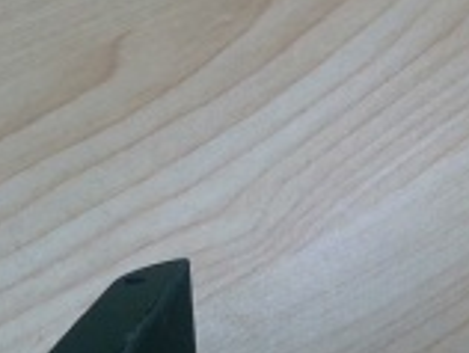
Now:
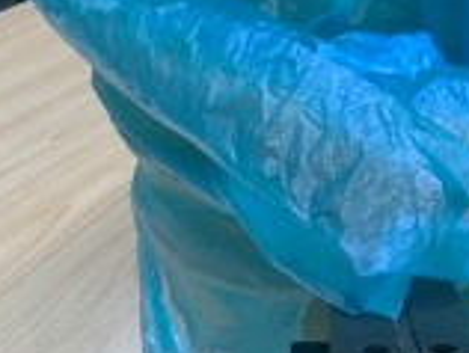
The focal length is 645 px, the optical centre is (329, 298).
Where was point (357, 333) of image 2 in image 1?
moved
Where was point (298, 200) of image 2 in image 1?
out of view
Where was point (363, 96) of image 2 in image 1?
out of view
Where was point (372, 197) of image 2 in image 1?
out of view
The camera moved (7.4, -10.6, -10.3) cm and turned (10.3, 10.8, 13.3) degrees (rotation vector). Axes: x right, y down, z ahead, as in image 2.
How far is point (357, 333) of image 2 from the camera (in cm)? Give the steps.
Match in image 1: it moved, so can't triangulate
Estimated depth: about 9.3 cm
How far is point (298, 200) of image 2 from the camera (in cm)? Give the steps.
Match in image 1: out of view, so can't triangulate
Estimated depth: about 10.1 cm
